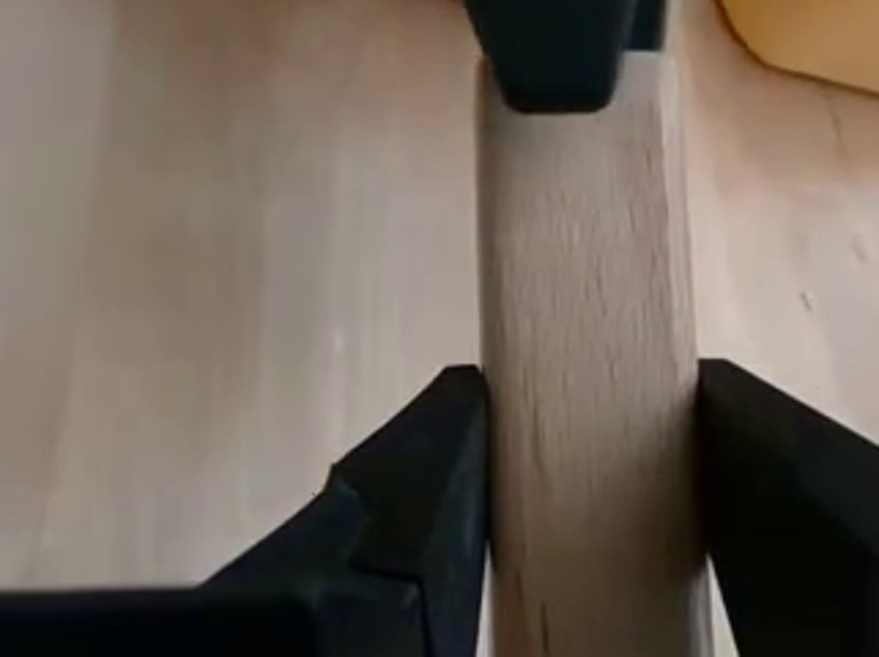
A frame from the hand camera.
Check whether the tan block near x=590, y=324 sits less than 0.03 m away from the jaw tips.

yes

